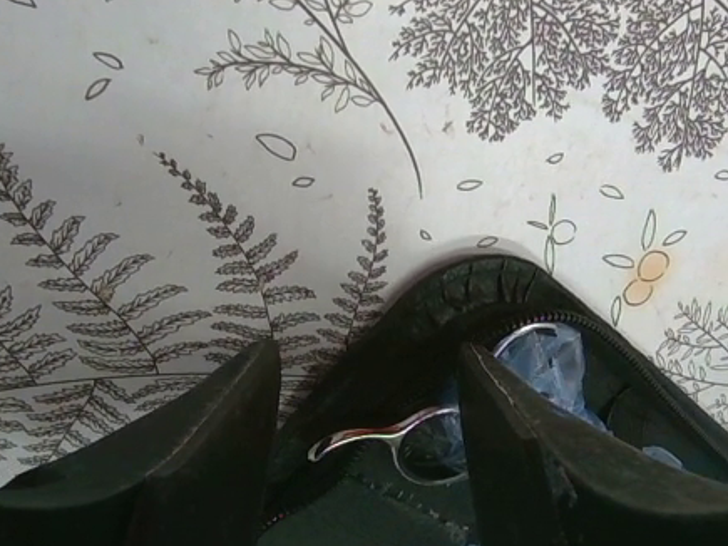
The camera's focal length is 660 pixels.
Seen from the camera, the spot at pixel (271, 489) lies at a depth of 16cm.
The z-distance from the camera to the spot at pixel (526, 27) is 13cm.
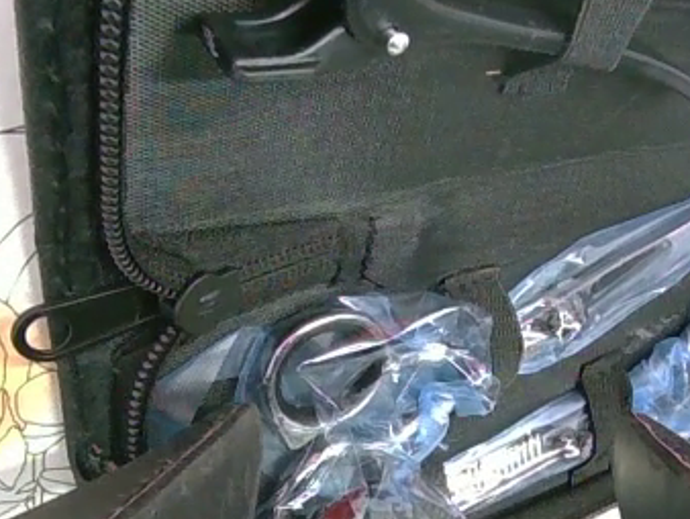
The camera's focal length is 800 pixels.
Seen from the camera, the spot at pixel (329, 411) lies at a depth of 16cm.
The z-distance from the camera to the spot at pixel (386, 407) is 17cm.
